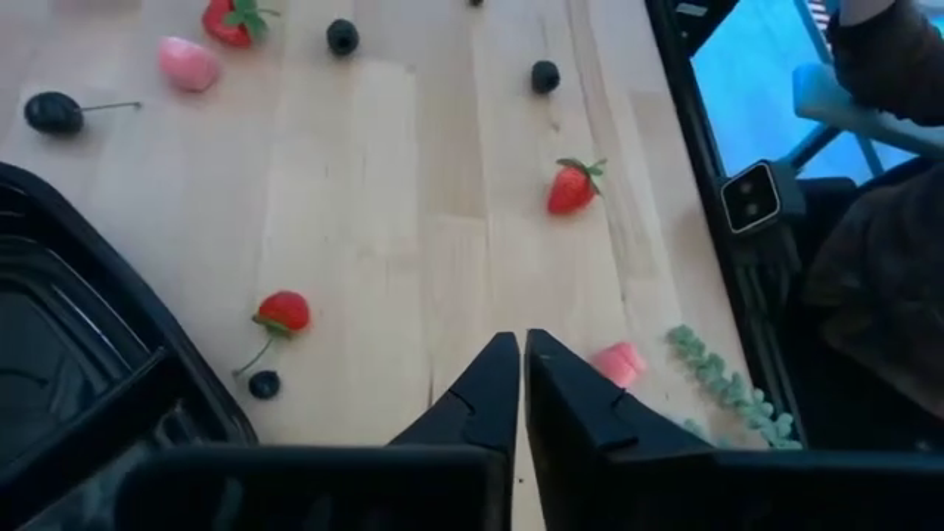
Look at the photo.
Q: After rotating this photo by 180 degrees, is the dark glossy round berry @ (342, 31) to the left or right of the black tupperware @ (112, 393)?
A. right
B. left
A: B. left
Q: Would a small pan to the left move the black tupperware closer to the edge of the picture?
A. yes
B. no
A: B. no
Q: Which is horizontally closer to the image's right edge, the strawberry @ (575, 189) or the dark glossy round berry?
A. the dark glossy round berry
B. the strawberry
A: B. the strawberry
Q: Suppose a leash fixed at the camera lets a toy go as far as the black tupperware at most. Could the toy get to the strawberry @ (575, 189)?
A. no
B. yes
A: A. no
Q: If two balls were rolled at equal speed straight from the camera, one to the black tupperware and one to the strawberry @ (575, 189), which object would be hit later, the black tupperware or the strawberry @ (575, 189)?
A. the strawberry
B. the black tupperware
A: A. the strawberry
